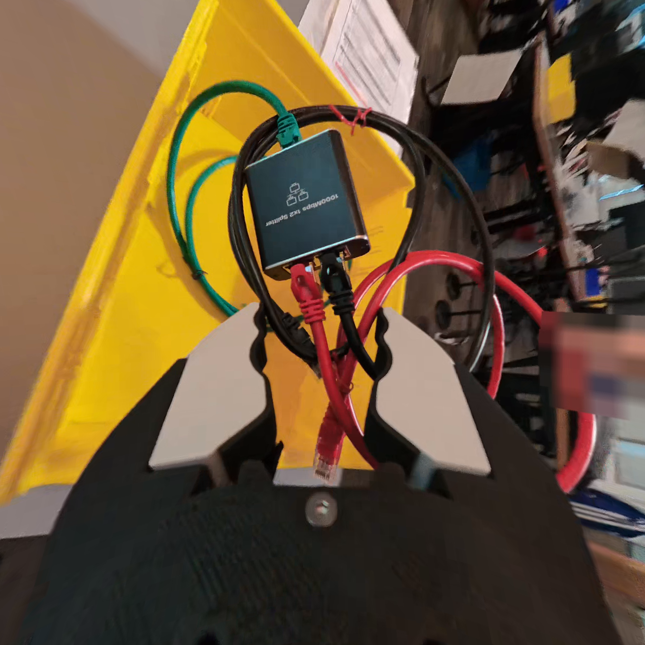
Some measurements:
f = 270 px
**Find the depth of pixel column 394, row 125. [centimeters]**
13.7

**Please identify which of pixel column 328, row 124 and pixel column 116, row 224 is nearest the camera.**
pixel column 116, row 224

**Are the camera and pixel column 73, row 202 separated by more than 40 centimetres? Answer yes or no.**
No.

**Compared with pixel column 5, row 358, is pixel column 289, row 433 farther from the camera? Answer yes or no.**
Yes.

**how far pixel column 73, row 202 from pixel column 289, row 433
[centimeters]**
25.3

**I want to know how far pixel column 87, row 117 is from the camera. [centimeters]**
18.4

